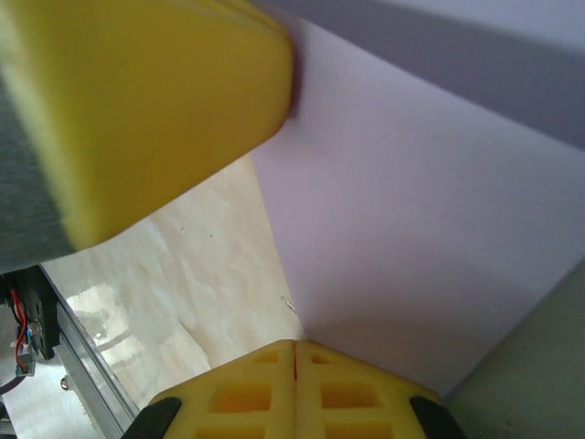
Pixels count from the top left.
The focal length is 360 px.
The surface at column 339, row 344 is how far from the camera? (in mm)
approximately 84 mm
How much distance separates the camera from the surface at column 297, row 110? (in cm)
approximately 8 cm
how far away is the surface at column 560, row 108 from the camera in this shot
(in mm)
approximately 48 mm
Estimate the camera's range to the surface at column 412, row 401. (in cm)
approximately 6 cm
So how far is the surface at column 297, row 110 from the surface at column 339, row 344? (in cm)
approximately 5 cm
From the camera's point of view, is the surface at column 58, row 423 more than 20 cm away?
yep
